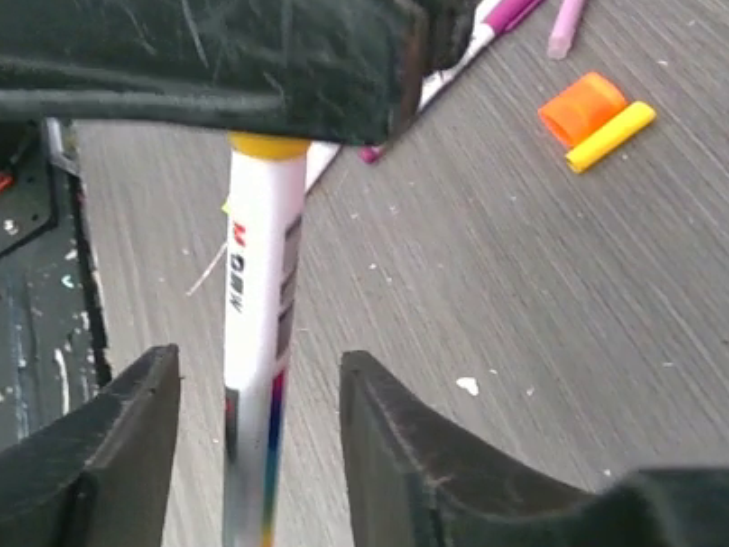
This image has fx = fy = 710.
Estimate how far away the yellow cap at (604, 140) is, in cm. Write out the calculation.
Real span ≈ 4.4 cm
Endpoints: (570, 166), (649, 106)
Span in the image = sqrt((649 - 570)^2 + (166 - 106)^2) = 99 px
Depth = focal length * real span / span in the image = 710 * 4.4 / 99 = 31.6 cm
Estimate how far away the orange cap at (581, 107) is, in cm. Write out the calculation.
Real span ≈ 2.5 cm
Endpoints: (568, 89), (598, 129)
Span in the image = sqrt((598 - 568)^2 + (129 - 89)^2) = 50 px
Depth = focal length * real span / span in the image = 710 * 2.5 / 50 = 35.5 cm
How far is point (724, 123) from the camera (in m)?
0.32
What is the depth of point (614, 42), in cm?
35.9
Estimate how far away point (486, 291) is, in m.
0.34
